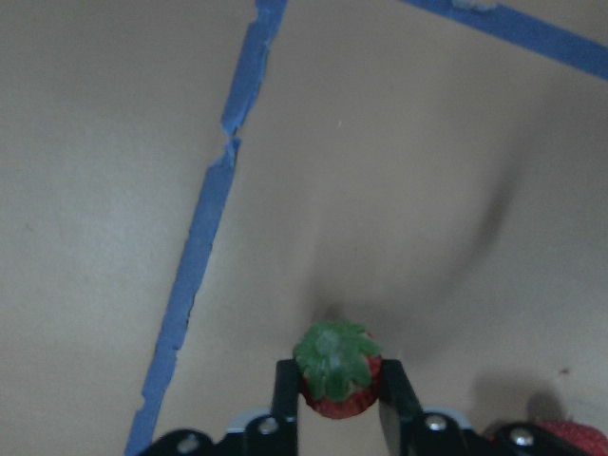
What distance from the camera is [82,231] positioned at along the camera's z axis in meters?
0.160

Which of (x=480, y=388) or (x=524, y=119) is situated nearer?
(x=524, y=119)

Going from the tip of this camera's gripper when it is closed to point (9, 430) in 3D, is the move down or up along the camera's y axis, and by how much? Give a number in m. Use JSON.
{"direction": "down", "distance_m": 0.024}

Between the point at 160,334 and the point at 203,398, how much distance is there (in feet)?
0.103

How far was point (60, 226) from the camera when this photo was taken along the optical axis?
0.524 ft

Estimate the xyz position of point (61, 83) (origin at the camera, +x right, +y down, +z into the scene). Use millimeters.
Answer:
(-83, -50, 149)

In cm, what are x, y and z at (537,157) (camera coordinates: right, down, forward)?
(8.3, -2.6, 15.7)

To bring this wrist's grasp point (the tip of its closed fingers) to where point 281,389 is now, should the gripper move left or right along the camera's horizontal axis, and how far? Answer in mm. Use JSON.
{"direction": "left", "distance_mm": 20}

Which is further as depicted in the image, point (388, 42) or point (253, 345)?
point (253, 345)

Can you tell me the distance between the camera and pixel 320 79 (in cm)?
15.0

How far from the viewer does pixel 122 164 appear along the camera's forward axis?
0.155 metres

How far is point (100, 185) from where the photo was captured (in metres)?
0.157

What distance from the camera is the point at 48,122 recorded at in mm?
152

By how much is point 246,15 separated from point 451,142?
0.269ft

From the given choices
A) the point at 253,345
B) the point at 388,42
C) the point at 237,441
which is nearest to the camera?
the point at 237,441

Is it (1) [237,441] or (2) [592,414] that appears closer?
(1) [237,441]

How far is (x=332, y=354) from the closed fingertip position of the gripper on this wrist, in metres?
0.028

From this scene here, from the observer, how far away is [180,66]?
0.149 meters

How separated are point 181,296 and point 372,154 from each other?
0.289 feet

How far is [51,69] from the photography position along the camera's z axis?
14.8 cm

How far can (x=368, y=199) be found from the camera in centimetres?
16.0

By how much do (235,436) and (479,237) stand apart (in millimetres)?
108

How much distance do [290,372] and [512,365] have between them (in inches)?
3.63

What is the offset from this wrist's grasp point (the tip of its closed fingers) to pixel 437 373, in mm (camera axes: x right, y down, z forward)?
(40, 0, 15)

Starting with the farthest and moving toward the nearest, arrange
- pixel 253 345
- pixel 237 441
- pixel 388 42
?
pixel 253 345
pixel 388 42
pixel 237 441

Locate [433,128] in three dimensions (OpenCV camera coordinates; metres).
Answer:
(0.045, -0.035, 0.155)
